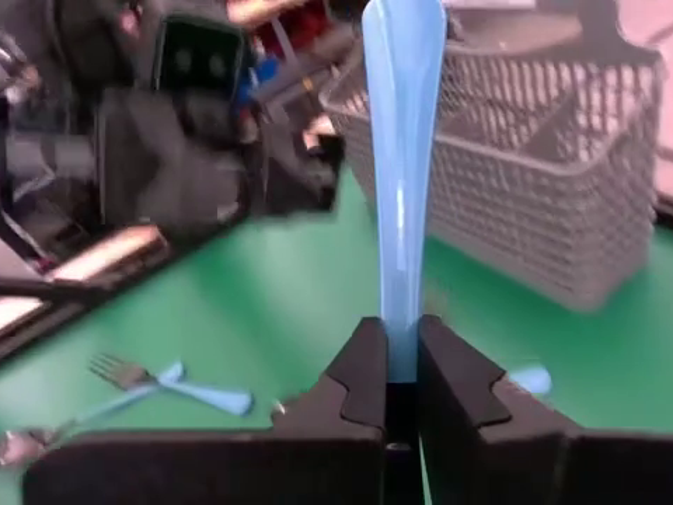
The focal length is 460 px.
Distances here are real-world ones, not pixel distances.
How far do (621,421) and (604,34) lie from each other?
0.244m

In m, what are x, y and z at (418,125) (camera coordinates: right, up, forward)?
(0.018, 0.027, 0.096)

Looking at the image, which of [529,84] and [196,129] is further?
[529,84]

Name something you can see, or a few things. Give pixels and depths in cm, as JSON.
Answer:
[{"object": "light blue handle", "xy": [394, 302], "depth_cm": 9.6}]

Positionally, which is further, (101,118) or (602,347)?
(602,347)

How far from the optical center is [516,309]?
1.177ft

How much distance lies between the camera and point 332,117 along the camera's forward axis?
461 millimetres

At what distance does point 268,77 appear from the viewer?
246.9cm

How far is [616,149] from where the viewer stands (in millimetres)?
262

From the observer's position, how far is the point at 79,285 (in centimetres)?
57.1

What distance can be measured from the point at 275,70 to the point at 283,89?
0.481 metres

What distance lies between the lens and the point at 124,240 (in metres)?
0.667

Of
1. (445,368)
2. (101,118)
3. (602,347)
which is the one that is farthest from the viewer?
(602,347)

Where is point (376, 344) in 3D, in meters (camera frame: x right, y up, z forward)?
(0.008, -0.018, 0.087)

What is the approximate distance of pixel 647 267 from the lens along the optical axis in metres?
0.342

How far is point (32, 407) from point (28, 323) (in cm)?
14.9

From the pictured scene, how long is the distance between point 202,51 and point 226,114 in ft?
0.112

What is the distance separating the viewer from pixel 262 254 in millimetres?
546
